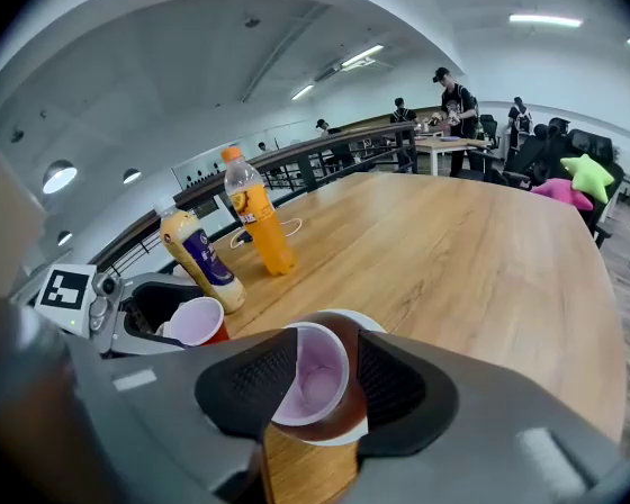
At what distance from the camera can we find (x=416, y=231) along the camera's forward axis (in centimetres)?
33.2

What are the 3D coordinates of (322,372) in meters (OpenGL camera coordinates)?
(0.007, -0.135, -0.167)

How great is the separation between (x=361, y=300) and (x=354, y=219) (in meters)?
0.266

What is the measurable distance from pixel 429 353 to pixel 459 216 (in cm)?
41.5

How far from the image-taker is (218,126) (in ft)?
15.595

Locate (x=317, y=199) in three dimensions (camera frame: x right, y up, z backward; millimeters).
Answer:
(10, 216, -685)

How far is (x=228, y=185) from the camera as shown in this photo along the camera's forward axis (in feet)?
0.798

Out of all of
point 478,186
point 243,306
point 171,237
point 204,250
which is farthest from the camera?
point 478,186

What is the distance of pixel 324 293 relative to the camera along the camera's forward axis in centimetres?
27.5

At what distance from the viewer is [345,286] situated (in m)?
0.273

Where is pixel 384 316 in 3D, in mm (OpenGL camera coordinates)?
(91, -87, -208)

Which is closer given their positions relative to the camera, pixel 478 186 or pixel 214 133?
pixel 478 186

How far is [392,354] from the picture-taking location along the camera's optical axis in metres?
0.065

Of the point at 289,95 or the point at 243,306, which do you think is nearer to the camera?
the point at 243,306

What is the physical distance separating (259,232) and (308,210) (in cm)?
34.3

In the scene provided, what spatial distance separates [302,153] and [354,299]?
820 millimetres

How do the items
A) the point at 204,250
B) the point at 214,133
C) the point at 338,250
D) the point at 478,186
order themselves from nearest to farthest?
the point at 204,250, the point at 338,250, the point at 478,186, the point at 214,133

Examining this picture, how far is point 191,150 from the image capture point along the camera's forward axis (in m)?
4.698

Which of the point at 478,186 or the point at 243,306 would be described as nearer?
the point at 243,306

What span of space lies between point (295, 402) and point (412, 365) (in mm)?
154

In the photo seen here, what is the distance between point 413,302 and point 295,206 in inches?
23.12

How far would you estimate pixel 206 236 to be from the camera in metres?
0.246

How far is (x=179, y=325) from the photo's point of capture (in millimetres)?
186
